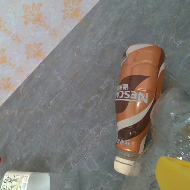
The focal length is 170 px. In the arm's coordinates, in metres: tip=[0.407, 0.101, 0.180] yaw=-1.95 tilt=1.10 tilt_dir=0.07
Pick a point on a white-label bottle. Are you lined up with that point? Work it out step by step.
White-label bottle: pixel (21, 188)
Going straight down, the gripper lands at: (141, 174)
Gap right in the image ≈ -0.200 m
Gap up in the image ≈ -0.012 m
Image right, in the arm's axes = (cos(yaw), sin(yaw)) = (cos(-1.95), sin(-1.95)) = (-0.370, -0.929)
Image up, in the arm's axes = (-sin(yaw), cos(yaw)) = (0.929, -0.370)
Move = gap right * image right + gap up * image up = -0.200 * (-0.370, -0.929) + (-0.012) * (0.929, -0.370) = (0.063, 0.190) m
Target = tip + move = (0.407, 0.101) + (0.063, 0.190) = (0.470, 0.291) m
Length of the move = sqrt(0.063^2 + 0.190^2) = 0.200 m
Lined up (within 0.02 m)? 0.200 >= 0.02, so no
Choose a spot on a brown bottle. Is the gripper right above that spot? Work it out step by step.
Brown bottle: pixel (139, 102)
Going straight down, the gripper lands at: (141, 174)
Gap right in the image ≈ 0.011 m
Gap up in the image ≈ 0.078 m
Image right, in the arm's axes = (cos(yaw), sin(yaw)) = (cos(-1.95), sin(-1.95)) = (-0.370, -0.929)
Image up, in the arm's axes = (-sin(yaw), cos(yaw)) = (0.929, -0.370)
Move = gap right * image right + gap up * image up = 0.011 * (-0.370, -0.929) + 0.078 * (0.929, -0.370) = (0.068, -0.039) m
Target = tip + move = (0.407, 0.101) + (0.068, -0.039) = (0.475, 0.062) m
Length of the move = sqrt(0.068^2 + (-0.039)^2) = 0.078 m
Lined up (within 0.02 m)? 0.078 >= 0.02, so no
